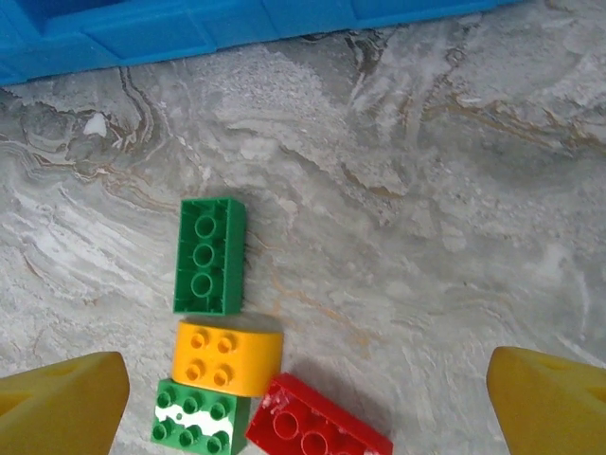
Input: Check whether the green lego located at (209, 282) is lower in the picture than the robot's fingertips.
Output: no
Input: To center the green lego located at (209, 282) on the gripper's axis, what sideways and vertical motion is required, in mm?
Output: left: 54mm, down: 45mm
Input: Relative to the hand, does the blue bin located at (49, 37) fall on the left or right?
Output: left
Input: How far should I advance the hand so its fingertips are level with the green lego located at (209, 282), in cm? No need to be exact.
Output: around 11cm
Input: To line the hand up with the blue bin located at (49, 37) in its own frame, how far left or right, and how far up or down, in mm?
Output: left: 153mm, up: 82mm
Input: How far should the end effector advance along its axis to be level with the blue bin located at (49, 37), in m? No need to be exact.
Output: around 0.18m
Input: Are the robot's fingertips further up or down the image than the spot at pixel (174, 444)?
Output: up
